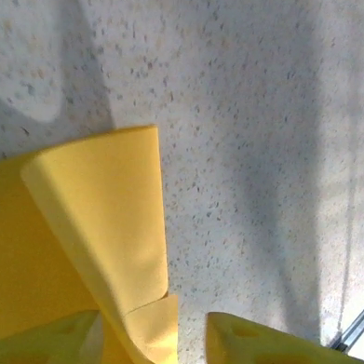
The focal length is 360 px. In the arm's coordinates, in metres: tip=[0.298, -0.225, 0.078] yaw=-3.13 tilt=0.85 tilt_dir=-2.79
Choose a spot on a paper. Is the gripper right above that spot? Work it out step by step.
Paper: at (102, 217)
Spot straight below the gripper: (28, 262)
Error right in the image ≈ 0.035 m
Error up in the image ≈ 0.012 m
Image right, in the arm's axes = (cos(yaw), sin(yaw)) = (cos(-3.13), sin(-3.13)) = (-1.000, -0.012)
Image up, in the arm's axes = (-sin(yaw), cos(yaw)) = (0.012, -1.000)
Move = error right * image right + error up * image up = 0.035 * (-1.000, -0.012) + 0.012 * (0.012, -1.000) = (-0.035, -0.012) m
Target = tip + move = (0.298, -0.225) + (-0.035, -0.012) = (0.263, -0.237) m
Length of the move = sqrt((-0.035)^2 + (-0.012)^2) = 0.037 m
Lined up (within 0.02 m)? 0.037 >= 0.02, so no
